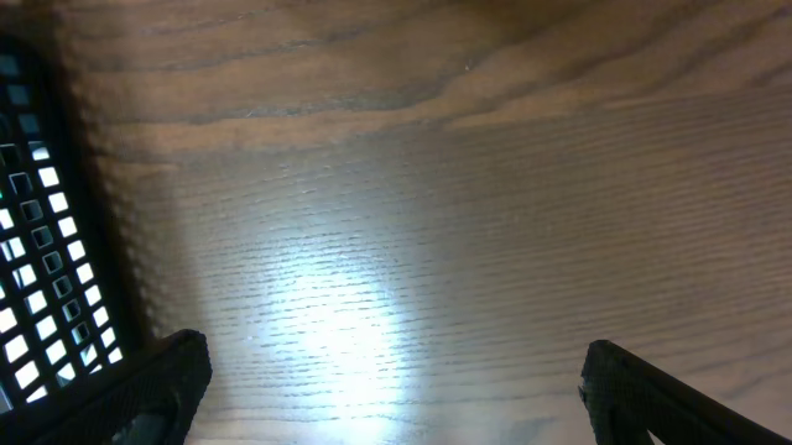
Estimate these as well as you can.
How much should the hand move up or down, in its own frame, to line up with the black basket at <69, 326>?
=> It's 49 mm down in the gripper's frame.
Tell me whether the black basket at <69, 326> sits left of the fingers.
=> Yes
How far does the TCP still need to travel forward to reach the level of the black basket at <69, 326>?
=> The black basket at <69, 326>: 73 mm.
